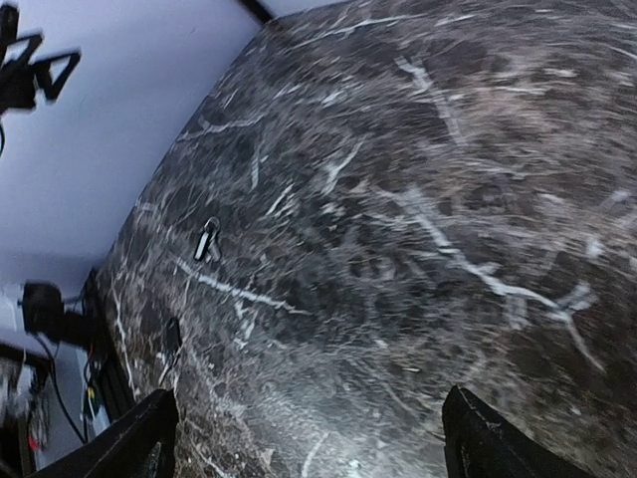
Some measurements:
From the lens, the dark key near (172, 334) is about 37.8 cm away.
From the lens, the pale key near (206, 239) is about 40.9 cm away.
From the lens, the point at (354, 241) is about 28.0 cm away.
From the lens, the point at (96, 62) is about 53.4 cm away.
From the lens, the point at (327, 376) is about 24.2 cm away.
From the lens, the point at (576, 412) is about 13.4 cm away.
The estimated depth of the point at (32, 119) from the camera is 49.0 cm.
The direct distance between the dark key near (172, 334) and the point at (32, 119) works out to 53.1 cm.
